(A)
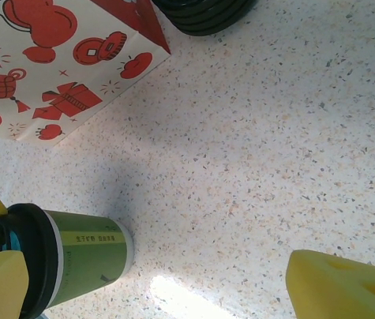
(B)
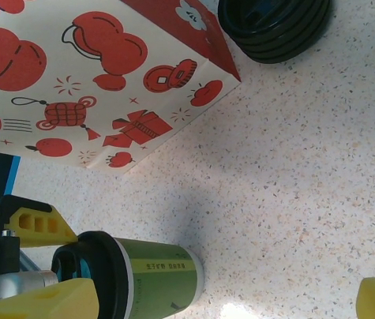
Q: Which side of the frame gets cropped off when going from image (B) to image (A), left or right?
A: Left
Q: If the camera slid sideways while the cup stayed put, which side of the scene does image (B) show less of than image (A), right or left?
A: Right
